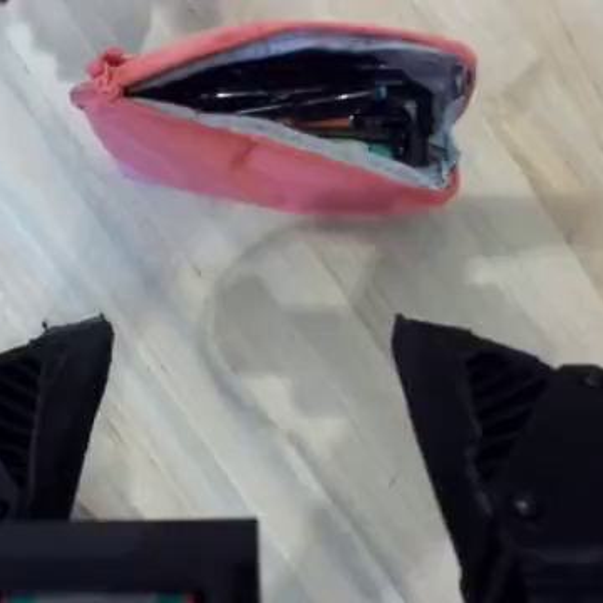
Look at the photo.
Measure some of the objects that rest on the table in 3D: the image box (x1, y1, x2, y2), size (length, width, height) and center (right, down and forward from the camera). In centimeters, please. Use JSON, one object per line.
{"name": "pink pencil case", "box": [72, 22, 476, 214], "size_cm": [21.0, 9.3, 9.6], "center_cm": [-1.5, -10.2, 35.5]}

